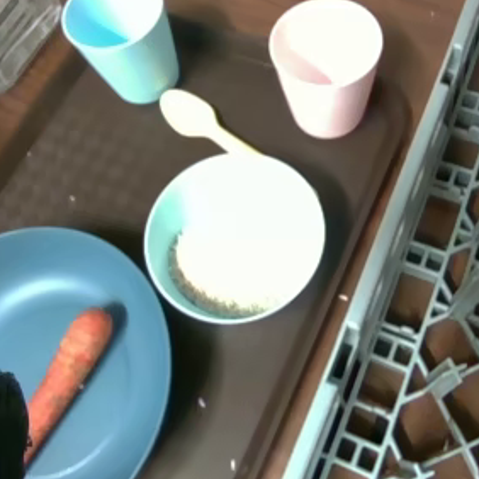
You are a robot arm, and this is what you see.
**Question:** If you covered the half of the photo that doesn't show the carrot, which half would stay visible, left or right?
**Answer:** left

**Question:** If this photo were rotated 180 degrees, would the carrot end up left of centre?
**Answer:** no

